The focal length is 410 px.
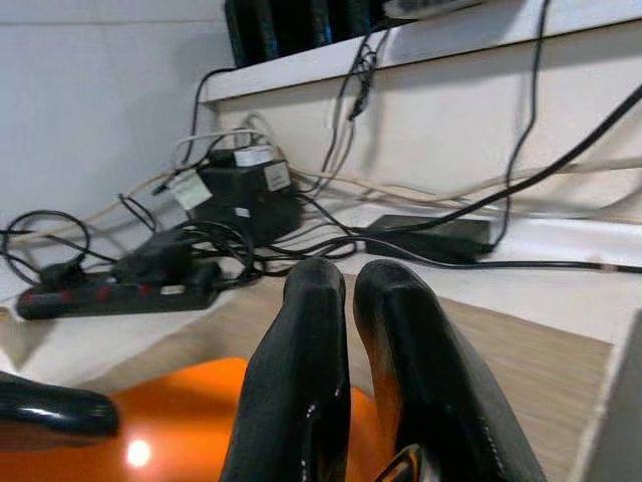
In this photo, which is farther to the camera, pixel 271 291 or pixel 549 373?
pixel 271 291

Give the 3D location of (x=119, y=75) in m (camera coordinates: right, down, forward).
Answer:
(-0.304, -0.247, 0.618)

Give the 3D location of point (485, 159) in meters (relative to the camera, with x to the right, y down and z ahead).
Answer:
(0.173, -0.080, 0.413)

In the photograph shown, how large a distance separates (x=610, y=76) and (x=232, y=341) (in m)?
0.385

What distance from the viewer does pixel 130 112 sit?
635mm

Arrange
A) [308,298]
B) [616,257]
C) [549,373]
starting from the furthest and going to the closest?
[616,257]
[549,373]
[308,298]

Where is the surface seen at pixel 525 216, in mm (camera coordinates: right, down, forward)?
(213, -20, 410)

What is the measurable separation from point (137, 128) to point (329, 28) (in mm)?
338

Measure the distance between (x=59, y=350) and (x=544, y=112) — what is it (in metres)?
0.522

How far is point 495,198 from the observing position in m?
0.369

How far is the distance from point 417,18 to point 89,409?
388mm

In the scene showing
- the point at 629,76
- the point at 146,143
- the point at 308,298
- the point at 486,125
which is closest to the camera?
the point at 308,298

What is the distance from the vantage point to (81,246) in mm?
603

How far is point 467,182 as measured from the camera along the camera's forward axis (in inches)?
17.17

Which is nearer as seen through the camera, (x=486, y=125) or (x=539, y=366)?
(x=539, y=366)

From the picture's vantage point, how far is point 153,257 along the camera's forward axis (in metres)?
0.412

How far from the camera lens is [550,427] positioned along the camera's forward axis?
0.735ft

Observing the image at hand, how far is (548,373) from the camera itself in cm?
26.1

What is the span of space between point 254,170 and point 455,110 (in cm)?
26.5

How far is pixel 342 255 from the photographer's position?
48.4cm

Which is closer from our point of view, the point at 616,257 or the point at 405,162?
the point at 616,257

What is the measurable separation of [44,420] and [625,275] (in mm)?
415

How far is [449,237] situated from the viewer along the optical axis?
41.4 centimetres
